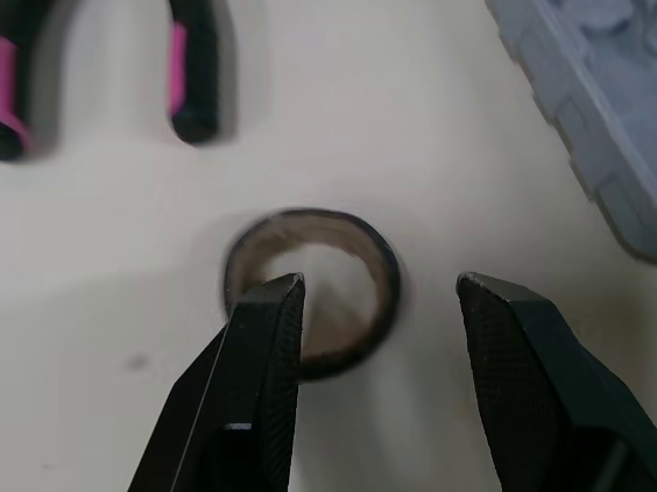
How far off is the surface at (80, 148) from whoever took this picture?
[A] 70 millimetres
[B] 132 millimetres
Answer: [B]
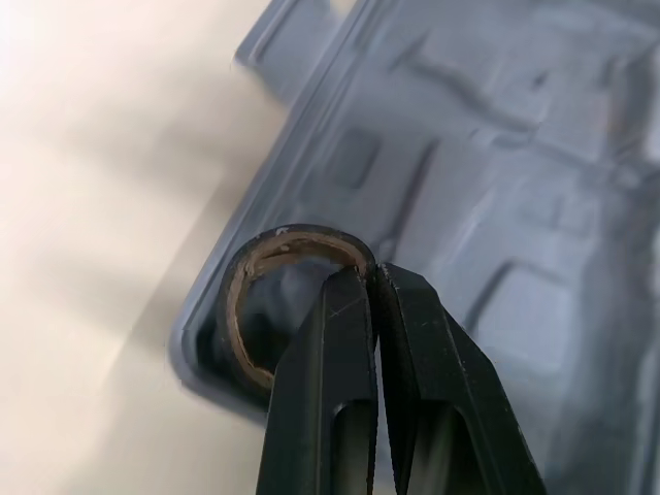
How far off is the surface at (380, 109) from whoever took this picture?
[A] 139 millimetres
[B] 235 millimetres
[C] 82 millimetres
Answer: [A]
